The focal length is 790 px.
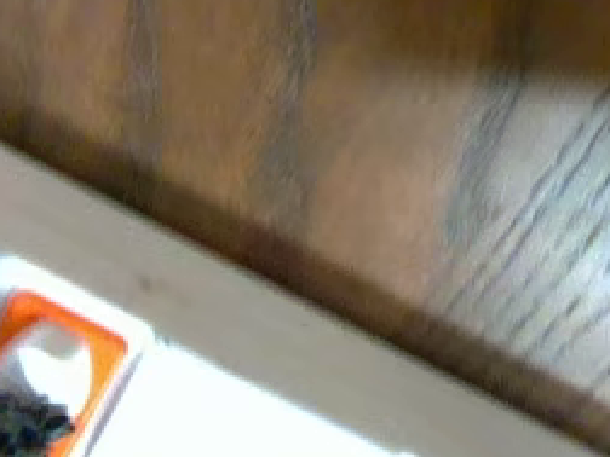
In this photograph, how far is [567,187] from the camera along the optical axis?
0.308 ft

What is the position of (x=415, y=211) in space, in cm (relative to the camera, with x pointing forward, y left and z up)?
(10.1, -1.4, 0.2)

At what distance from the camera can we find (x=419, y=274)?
0.351 feet

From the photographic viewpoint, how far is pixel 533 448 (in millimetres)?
111

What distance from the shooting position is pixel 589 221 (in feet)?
0.315

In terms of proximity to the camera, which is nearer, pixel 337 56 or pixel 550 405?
pixel 337 56

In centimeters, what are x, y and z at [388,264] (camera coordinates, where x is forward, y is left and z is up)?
(10.7, -1.2, -0.5)

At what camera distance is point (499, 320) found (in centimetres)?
10.8

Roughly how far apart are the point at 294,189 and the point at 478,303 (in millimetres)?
30

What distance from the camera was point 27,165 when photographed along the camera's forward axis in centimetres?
10.7

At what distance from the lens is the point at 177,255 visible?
10.7 centimetres

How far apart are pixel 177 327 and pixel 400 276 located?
3.0 centimetres

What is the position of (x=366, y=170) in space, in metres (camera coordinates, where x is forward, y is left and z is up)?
(0.100, -0.008, 0.007)

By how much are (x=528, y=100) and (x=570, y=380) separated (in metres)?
0.045

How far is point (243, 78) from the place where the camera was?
9.6 centimetres

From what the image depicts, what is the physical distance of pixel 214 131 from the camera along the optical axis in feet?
0.333

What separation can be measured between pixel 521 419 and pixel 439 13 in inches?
2.41

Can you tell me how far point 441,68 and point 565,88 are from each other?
0.014m

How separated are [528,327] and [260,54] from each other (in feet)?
0.171
